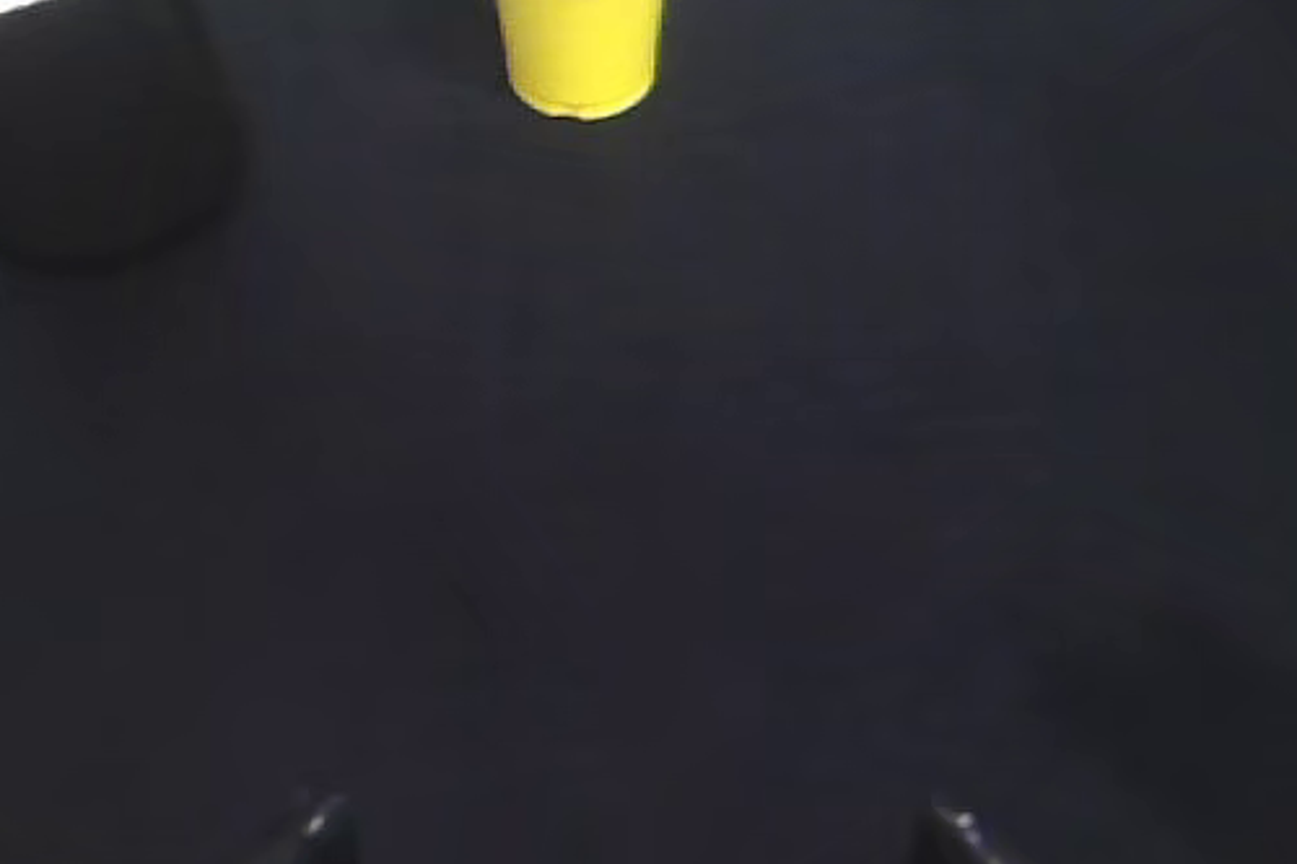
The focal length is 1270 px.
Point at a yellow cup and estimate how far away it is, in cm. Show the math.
Location: (584, 35)
Edges: (507, 48), (657, 48)
Apparent size = 657 - 507 = 150 px
Real size ≈ 4.7 cm
Distance from the camera = focal length × real size / apparent size = 1270 × 4.7 / 150 = 39.8 cm
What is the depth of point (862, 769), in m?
0.288
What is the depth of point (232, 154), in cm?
38.6
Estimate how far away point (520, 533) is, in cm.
32.3
